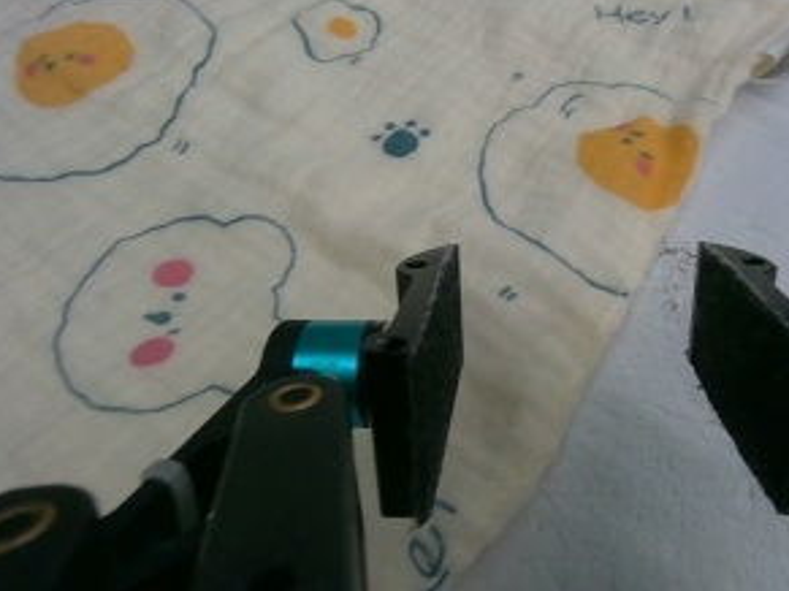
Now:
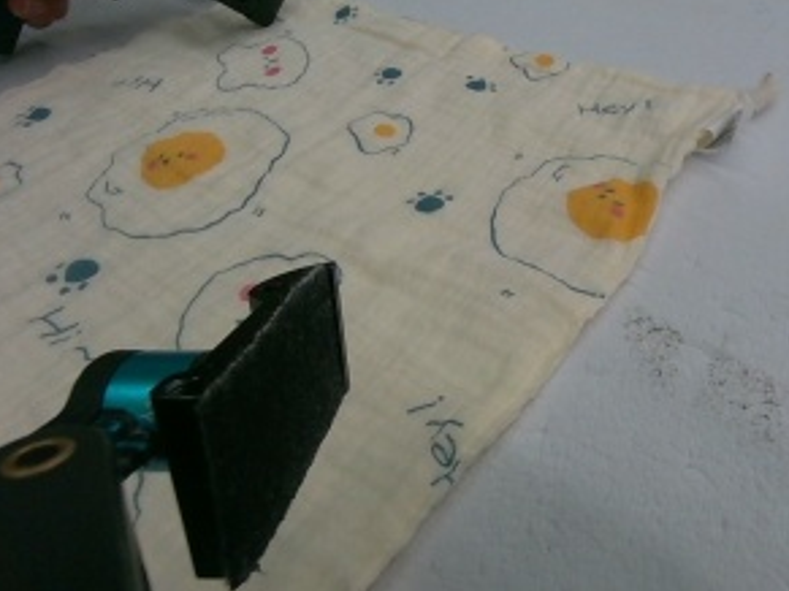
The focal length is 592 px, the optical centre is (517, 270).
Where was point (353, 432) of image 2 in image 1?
hidden
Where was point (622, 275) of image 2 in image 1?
[650, 255]
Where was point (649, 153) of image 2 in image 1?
[688, 83]
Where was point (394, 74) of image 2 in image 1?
out of view
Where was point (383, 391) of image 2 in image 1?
hidden
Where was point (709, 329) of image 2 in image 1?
hidden
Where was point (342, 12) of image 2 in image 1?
out of view
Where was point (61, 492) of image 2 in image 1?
on the gripper
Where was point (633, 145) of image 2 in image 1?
[665, 66]
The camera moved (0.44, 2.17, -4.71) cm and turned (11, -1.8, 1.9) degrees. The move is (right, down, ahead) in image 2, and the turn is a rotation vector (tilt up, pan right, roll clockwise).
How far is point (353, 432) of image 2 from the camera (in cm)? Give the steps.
Match in image 1: hidden, so can't triangulate
Depth ≈ 15.6 cm
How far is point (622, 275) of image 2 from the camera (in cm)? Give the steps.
Match in image 1: (650, 255)
Lens distortion: small
Corrected for the turn = (650, 255) rotated by (-11, 1.8, -1.9) degrees = (673, 365)
Shift in y = 365 − 275 = 90 px
Pixels from centre = 365 − 270 = 95 px
Depth = (focal length × move down − pixels from centre × move ahead) ÷ shift = (592 × 2.17 − 95 × (-4.71)) ÷ 90 = (1284.64 − (-447.45)) ÷ 90 = 1732.09 ÷ 90 = 19.2 cm
